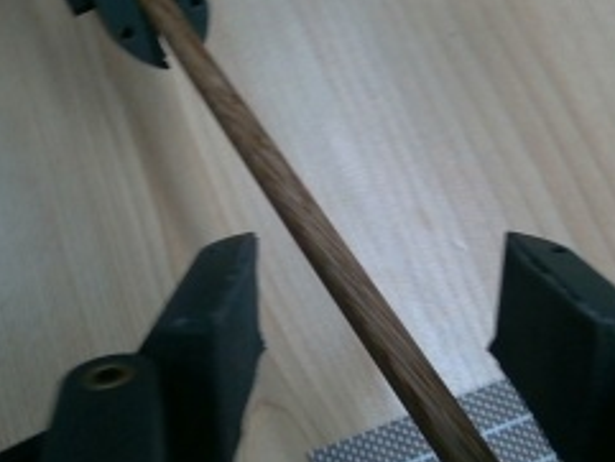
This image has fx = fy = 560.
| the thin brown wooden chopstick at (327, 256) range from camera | 11 centimeters |
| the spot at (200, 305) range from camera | 8 centimeters |
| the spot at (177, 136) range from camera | 18 centimeters |
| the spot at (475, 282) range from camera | 17 centimeters |
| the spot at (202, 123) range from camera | 18 centimeters |
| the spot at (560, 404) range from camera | 8 centimeters |
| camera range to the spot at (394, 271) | 17 centimeters |
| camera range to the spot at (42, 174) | 17 centimeters |
